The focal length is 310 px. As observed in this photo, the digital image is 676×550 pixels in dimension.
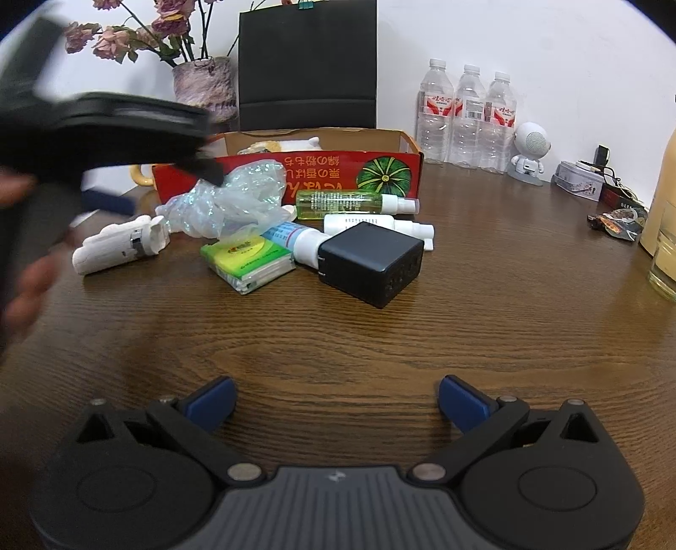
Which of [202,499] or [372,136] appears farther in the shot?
[372,136]

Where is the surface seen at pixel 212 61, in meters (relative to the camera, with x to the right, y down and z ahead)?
(-0.238, -0.456, 0.424)

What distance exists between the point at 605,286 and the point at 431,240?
196 millimetres

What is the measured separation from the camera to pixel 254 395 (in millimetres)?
153

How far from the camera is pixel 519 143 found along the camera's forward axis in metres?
0.505

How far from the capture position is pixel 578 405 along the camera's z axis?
2.83 inches

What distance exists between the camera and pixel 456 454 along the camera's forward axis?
62 millimetres

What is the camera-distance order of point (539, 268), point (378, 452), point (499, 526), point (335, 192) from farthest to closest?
point (335, 192), point (539, 268), point (378, 452), point (499, 526)

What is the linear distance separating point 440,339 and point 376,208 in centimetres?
17.0

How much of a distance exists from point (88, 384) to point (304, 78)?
53.6cm

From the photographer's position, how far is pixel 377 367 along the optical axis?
0.552 feet

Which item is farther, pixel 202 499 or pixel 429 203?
pixel 429 203

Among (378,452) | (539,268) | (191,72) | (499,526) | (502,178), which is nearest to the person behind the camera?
(499,526)

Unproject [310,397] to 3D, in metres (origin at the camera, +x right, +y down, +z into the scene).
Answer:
(-0.014, 0.046, 0.153)

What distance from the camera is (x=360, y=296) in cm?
21.0

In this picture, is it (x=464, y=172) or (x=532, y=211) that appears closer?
(x=532, y=211)

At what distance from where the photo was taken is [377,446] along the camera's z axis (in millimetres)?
132

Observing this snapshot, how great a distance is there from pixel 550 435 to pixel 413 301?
0.511ft

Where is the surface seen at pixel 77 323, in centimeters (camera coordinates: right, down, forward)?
(-21.6, 1.6, 19.2)

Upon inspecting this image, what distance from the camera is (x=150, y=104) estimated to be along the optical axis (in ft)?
0.389

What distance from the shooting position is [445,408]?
13.3cm

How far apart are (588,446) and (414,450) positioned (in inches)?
3.42

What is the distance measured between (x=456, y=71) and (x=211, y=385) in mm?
683
